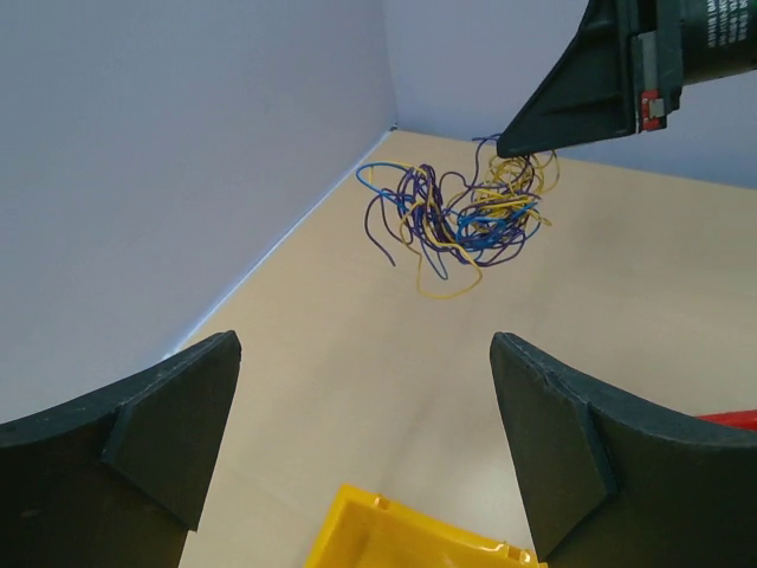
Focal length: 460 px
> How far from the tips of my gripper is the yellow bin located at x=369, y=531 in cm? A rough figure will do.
27
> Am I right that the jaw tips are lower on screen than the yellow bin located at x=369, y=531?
no
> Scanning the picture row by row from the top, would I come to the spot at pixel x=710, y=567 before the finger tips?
no
